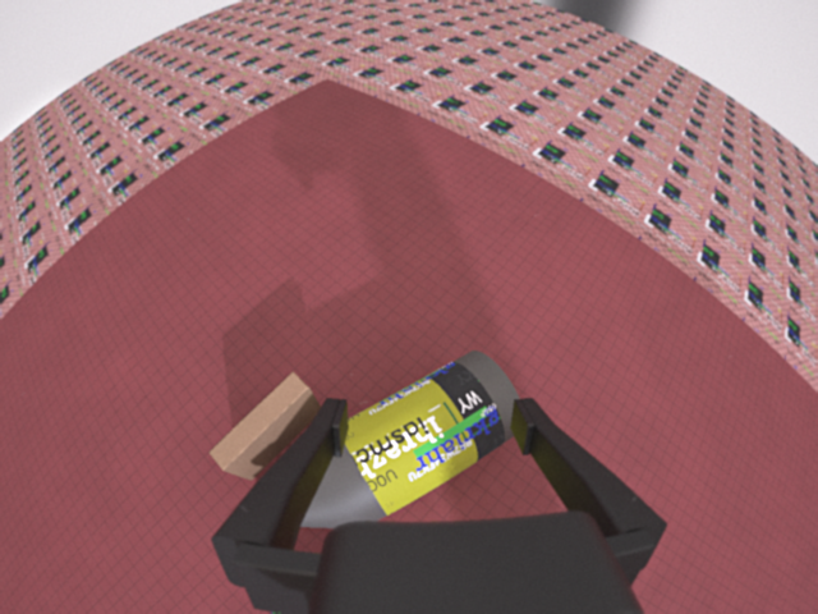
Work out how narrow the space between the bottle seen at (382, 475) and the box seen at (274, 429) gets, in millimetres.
18 mm
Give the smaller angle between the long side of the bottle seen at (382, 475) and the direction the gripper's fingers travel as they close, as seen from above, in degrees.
31 deg
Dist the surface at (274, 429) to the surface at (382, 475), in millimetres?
72 mm
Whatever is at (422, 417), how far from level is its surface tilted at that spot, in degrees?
8 deg
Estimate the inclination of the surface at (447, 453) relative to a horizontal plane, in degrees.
39 deg
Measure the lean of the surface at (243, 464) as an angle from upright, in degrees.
0 deg
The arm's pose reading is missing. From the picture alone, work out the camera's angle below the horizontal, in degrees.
59 deg
